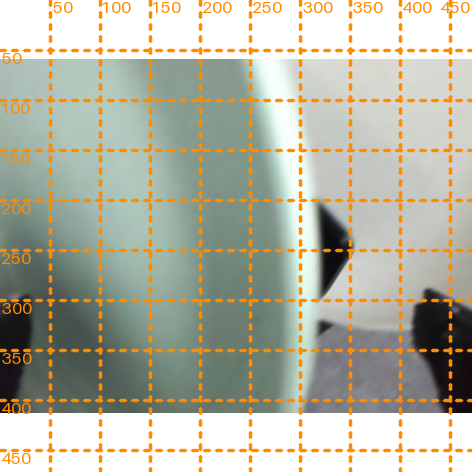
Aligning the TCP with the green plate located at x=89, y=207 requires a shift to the left.
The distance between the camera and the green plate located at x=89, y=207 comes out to 6.4 inches.
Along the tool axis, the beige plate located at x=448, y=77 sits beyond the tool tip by 4.0 inches.
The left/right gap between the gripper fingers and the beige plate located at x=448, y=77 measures 3.2 inches right.
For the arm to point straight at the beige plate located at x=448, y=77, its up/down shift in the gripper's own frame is 1.4 inches up.
